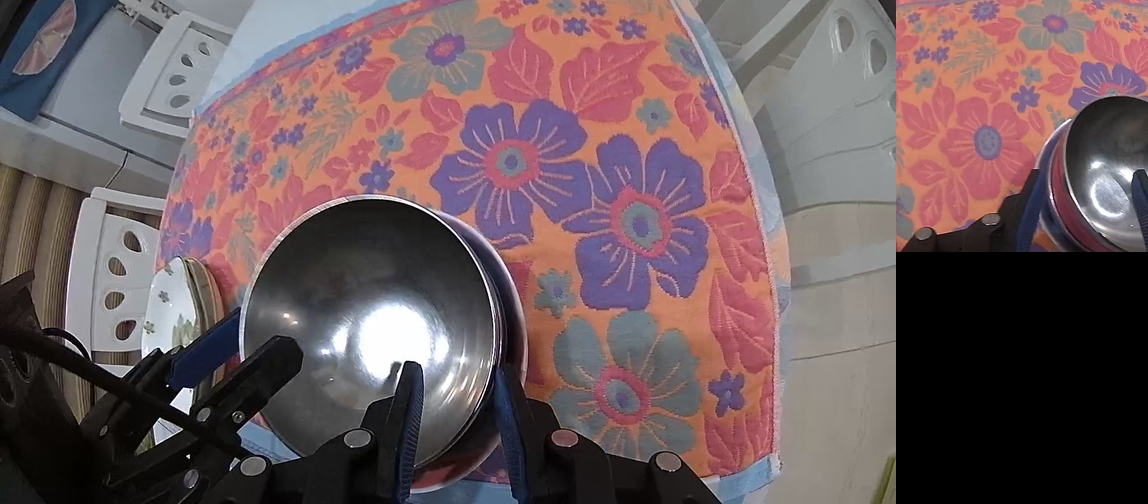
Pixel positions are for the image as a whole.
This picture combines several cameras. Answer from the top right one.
What's the extra depth of the point at (956, 105) beyond the point at (1074, 207)? Report lengths in centimeters. -> About 14.6 centimetres
I need to know: is the floral tablecloth located at (967, 74) over 42 centimetres from the camera? (yes/no) -> No
Which is the more distant of the point at (1019, 186) and the point at (1085, 15)? -> The point at (1085, 15)
what is distance between the point at (1074, 207) and the floral tablecloth located at (967, 74)
Report lengths in centimeters. -> About 21.9 centimetres
